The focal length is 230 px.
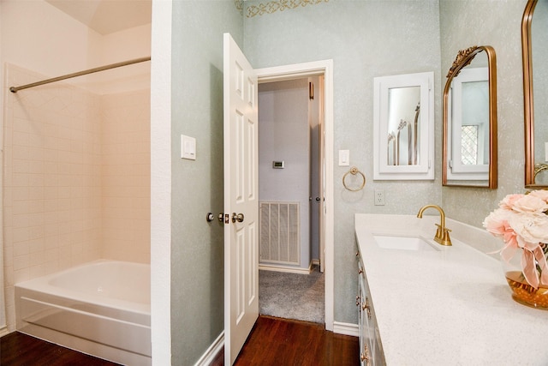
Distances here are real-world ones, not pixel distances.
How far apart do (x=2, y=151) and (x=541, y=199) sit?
2.85 meters

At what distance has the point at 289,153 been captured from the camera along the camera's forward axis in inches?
118

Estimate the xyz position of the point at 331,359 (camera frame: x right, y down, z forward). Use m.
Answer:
(0.38, 1.14, 1.50)

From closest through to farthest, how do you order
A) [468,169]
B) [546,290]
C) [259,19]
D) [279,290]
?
[546,290] < [468,169] < [259,19] < [279,290]

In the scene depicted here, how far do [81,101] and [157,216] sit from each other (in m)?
1.84

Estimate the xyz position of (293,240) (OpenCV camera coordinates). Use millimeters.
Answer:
(248, 738, 2982)

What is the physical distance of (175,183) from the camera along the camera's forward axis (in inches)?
45.8

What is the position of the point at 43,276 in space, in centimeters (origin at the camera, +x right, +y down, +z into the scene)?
(-185, 75, 185)

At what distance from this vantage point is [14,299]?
1707mm

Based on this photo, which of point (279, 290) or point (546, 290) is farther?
point (279, 290)

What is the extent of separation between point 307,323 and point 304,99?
2.46 m

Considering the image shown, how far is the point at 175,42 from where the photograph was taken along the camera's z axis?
1.16 metres

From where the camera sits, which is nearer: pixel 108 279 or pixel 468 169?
pixel 468 169

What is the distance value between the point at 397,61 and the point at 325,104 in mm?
577

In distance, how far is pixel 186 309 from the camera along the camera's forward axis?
1.25 m

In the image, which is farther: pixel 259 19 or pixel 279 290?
pixel 279 290

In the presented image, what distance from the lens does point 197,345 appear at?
4.40ft

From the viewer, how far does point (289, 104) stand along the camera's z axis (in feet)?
9.81

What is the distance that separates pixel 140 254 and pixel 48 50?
1.91 metres

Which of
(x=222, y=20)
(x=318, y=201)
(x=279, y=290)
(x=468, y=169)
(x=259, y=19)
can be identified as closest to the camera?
(x=468, y=169)

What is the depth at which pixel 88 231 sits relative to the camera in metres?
2.20

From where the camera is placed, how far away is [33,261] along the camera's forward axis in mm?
1809

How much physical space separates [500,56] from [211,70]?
1505 mm
